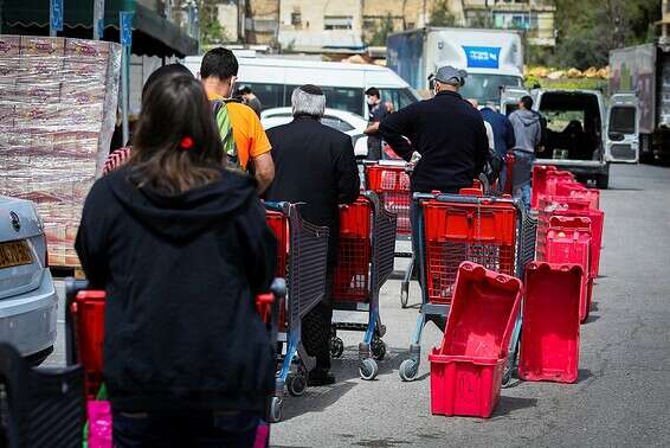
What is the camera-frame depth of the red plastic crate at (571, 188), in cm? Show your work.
Edges: (555, 190), (587, 188)
True size across the view ≈ 36.8 cm
Size in the image = sqrt((587 - 555)^2 + (190 - 188)^2) = 32 px
Focal length ≈ 1500 px
Distance = focal length * true size / size in the image = 1500 * 36.8 / 32 = 1725.0 cm
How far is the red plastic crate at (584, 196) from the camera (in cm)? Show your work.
Edges: (570, 195), (600, 195)
True size across the view ≈ 33.2 cm
Size in the image = 600 - 570 = 30 px
Distance = focal length * true size / size in the image = 1500 * 33.2 / 30 = 1660.0 cm
